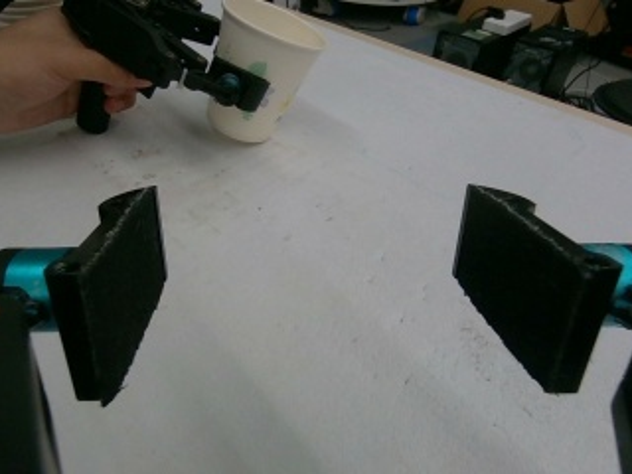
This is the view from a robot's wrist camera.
- Tell me the distance from the camera to the spot at pixel (200, 40). [m]
- 0.311 meters
- Judging by depth only, is the cup seen at (265, 68) nearer to the viewer than the spot at pixel (512, 380)?
- no
- what is distance between the spot at pixel (200, 40) and the cup seen at (265, 68)
[m]
- 0.070 meters
- Any idea how far the spot at pixel (627, 441) is from the spot at pixel (621, 206)? [m]
- 0.280 meters
- Estimate how far from the lens the spot at pixel (54, 390) is. [m]
- 0.169 meters
